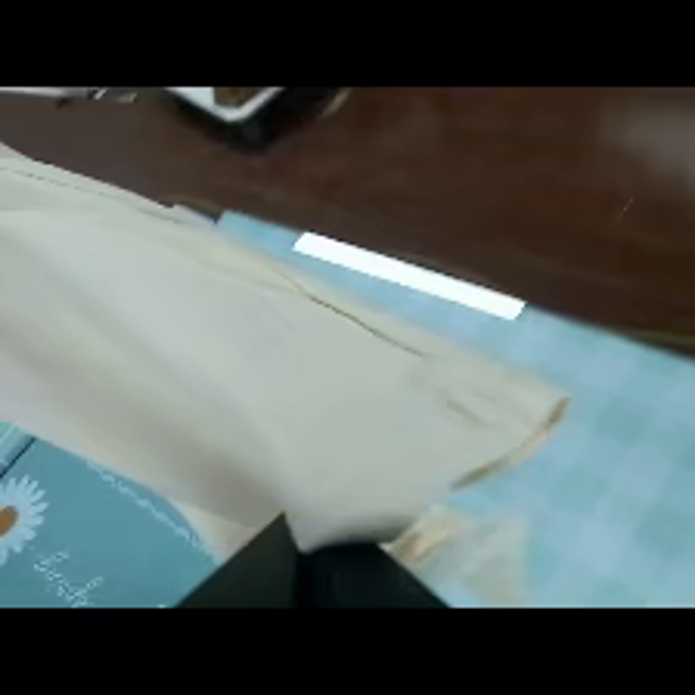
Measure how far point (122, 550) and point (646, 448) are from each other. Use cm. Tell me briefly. Measured in 3D, the distance from point (122, 550) to point (646, 448) is 53.4 cm.
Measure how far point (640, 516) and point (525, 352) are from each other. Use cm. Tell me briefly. Measured in 3D, the distance from point (640, 516) to point (525, 352) is 19.2 cm.
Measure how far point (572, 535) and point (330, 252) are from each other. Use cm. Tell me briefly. Measured in 3D, the distance from point (572, 535) to point (330, 252) is 44.6 cm.
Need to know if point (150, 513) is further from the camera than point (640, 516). yes
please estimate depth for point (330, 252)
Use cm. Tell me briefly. From the viewpoint of this photo, point (330, 252) is 88.1 cm away.
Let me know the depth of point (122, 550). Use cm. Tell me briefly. The depth of point (122, 550) is 77.7 cm.
